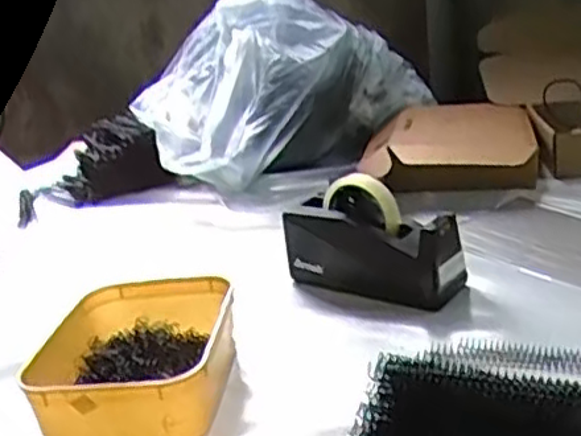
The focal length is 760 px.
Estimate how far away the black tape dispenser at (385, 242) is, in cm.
86.2
